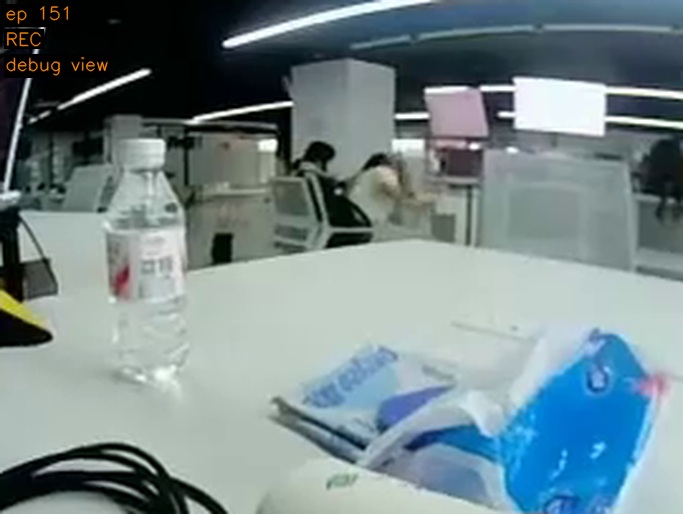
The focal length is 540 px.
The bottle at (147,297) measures 0.057 meters across.
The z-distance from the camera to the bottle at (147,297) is 0.364 meters.
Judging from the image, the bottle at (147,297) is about 0.176 meters long.
